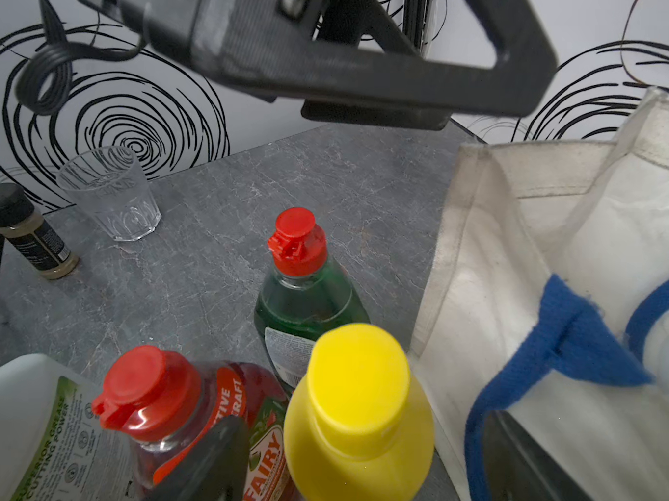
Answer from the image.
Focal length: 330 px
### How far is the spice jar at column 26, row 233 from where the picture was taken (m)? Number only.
0.385

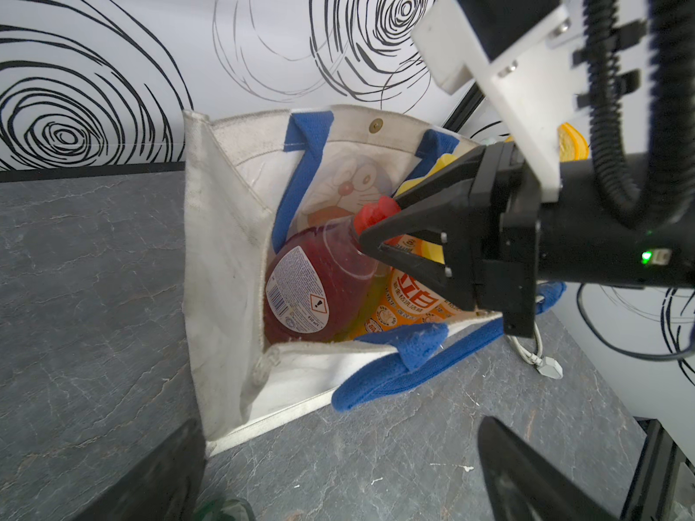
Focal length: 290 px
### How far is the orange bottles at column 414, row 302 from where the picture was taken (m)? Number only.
0.276

